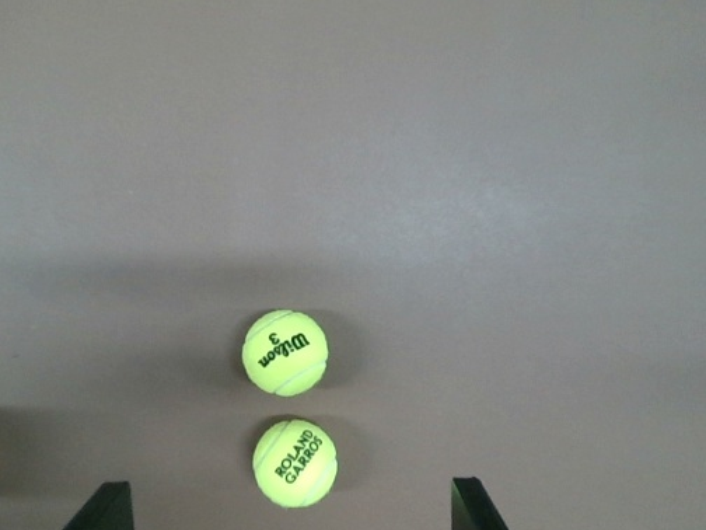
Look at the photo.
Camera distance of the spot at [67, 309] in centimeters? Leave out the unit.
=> 46.3
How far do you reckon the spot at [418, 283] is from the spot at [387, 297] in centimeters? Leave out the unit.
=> 2.9
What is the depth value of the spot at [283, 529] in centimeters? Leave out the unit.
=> 47.6
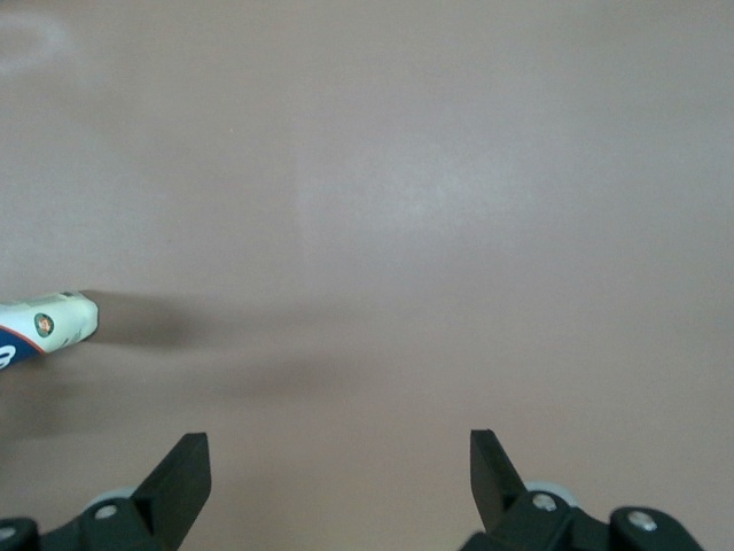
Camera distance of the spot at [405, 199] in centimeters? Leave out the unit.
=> 62.9
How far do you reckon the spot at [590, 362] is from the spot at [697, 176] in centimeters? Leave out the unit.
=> 30.8
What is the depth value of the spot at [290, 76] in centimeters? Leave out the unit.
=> 61.2
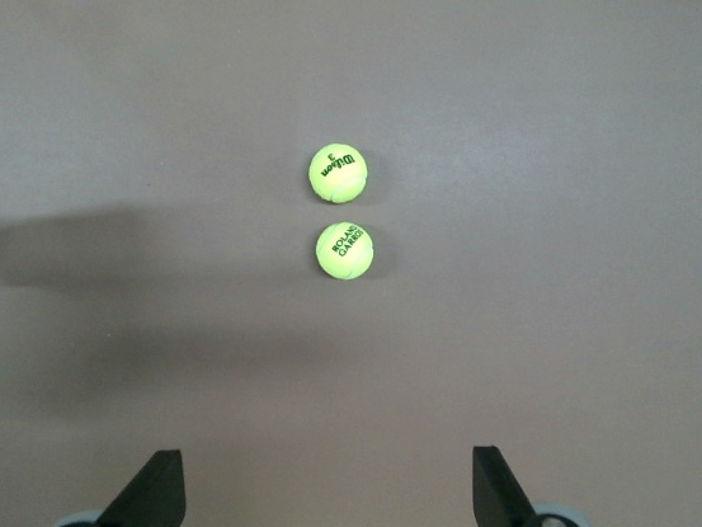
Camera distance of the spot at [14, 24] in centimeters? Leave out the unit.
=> 61.1
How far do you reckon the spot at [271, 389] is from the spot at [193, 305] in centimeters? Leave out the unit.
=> 15.1
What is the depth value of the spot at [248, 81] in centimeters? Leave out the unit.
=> 60.9
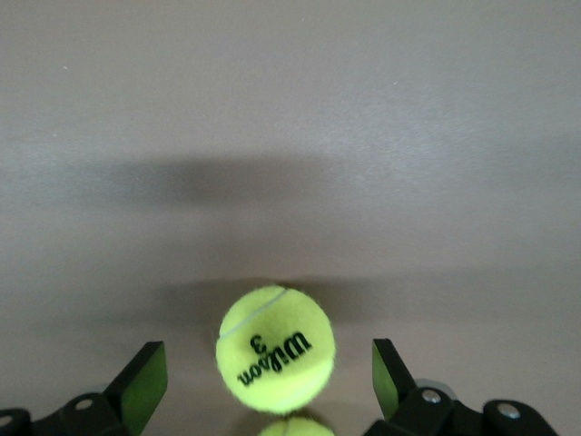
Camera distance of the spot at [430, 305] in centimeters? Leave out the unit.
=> 23.5
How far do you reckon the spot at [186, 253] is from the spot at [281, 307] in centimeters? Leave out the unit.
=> 7.7
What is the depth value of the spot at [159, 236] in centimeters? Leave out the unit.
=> 23.2
